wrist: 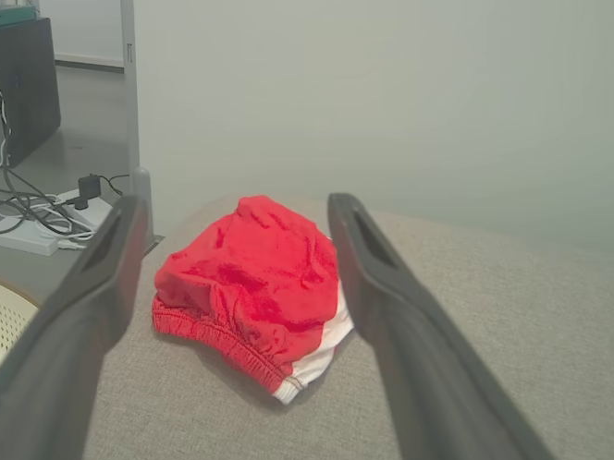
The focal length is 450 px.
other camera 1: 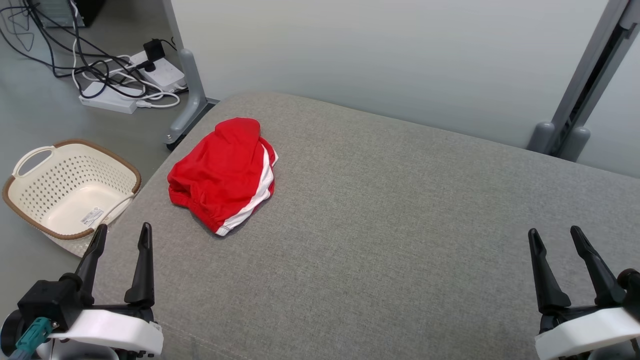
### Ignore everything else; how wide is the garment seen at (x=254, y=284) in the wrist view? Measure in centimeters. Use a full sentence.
From the image, the width of the garment seen at (x=254, y=284) in the wrist view is estimated at 15.2 cm.

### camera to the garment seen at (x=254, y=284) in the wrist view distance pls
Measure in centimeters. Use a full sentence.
The garment seen at (x=254, y=284) in the wrist view lies at roughly 35.9 cm from the camera.

